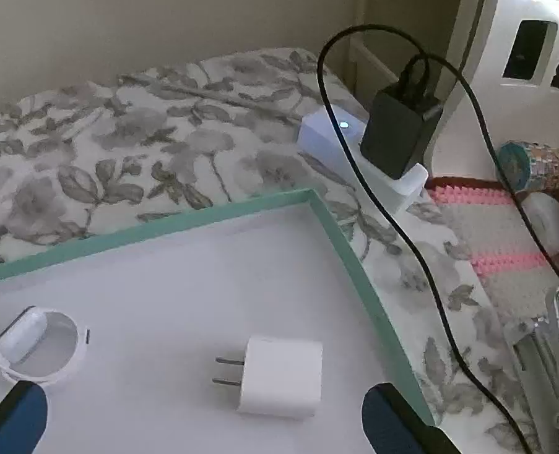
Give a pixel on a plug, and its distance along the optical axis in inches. (278, 376), 7.3 inches
